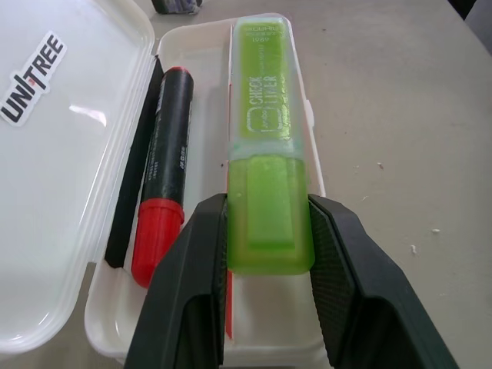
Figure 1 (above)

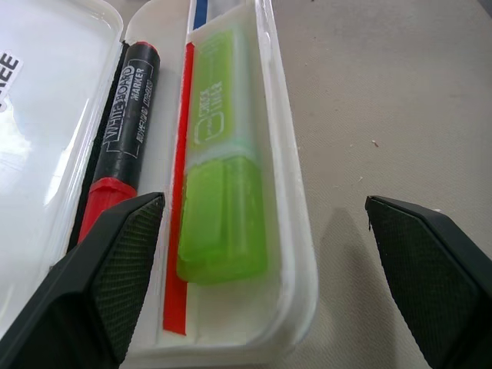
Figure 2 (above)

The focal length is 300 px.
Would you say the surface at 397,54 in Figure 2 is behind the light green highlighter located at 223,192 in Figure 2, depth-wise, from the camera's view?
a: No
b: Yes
b
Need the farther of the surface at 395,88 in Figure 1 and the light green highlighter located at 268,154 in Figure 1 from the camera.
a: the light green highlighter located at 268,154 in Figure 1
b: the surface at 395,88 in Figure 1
b
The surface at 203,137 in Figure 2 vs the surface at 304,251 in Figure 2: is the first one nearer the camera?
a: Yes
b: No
b
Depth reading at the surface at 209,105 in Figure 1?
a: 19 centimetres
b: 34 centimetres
a
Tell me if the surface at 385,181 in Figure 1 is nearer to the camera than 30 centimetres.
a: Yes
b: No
a
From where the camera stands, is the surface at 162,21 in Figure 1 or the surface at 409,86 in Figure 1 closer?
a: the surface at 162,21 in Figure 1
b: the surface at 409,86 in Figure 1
b
